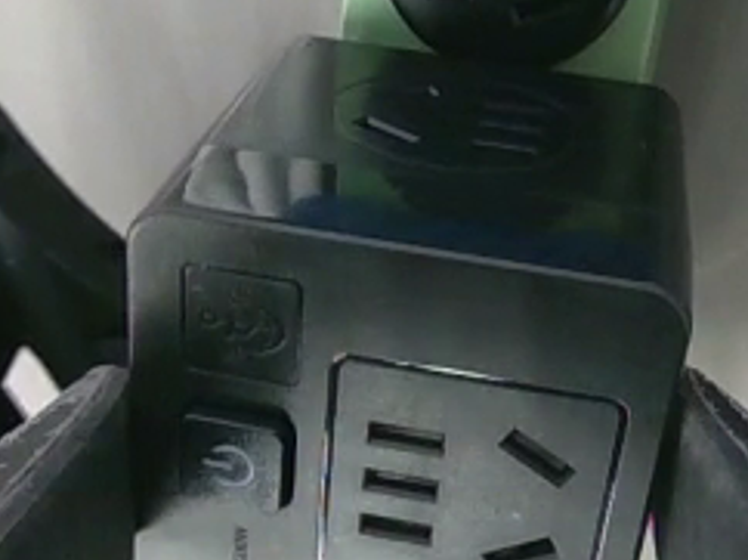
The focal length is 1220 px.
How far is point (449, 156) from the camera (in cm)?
13.2
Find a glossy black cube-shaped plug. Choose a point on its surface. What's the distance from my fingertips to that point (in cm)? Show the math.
Where the fingertips would meet: at (402, 395), depth ≈ 14.9 cm
Glossy black cube-shaped plug: at (418, 375), depth ≈ 11.8 cm
Forward = object depth - fingertip depth = 11.8 - 14.9 = -3.1 cm
Right of the fingertips ≈ 0.2 cm
Down from the fingertips ≈ -0.6 cm
Distance = √(forward² + right² + down²) = √((-3.1)² + 0.2² + (-0.6)²) = 3.2 cm
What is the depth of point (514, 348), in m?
0.115
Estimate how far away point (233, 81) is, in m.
0.271
